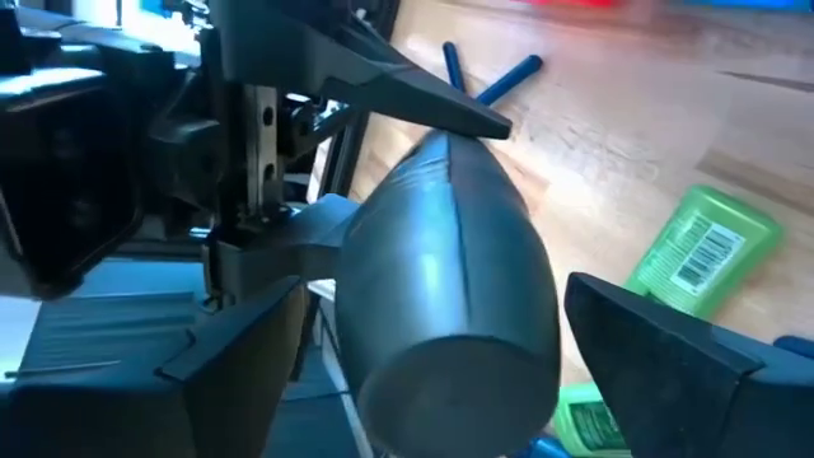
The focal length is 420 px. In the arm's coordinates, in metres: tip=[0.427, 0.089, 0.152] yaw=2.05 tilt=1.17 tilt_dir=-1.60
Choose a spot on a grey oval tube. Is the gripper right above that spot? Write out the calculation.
Grey oval tube: pixel (448, 322)
Going straight down, the gripper lands at: (739, 289)
Offset right in the image: about 0.038 m, ignoring height (the point only appears left of the landing spot because of the viewpoint)
Offset up in the image: about -0.001 m
Image right, in the arm's axes = (cos(yaw), sin(yaw)) = (cos(2.05), sin(2.05)) = (-0.461, 0.887)
Image up, in the arm's axes = (-sin(yaw), cos(yaw)) = (-0.887, -0.461)
Move = offset right * image right + offset up * image up = 0.038 * (-0.461, 0.887) + (-0.001) * (-0.887, -0.461) = (-0.017, 0.034) m
Target = tip + move = (0.427, 0.089) + (-0.017, 0.034) = (0.410, 0.123) m
Distance to move = sqrt((-0.017)^2 + 0.034^2) = 0.038 m
Lined up (within 0.02 m)? 0.038 >= 0.02, so no
